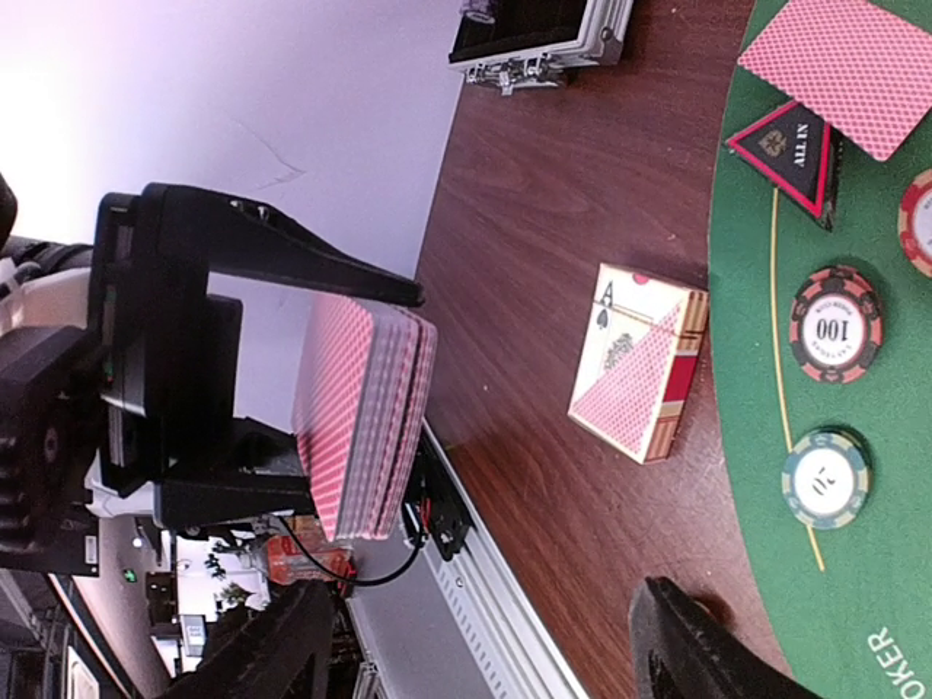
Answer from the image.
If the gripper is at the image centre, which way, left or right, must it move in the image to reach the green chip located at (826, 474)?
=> Right.
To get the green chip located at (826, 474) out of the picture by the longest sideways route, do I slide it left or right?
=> Left.
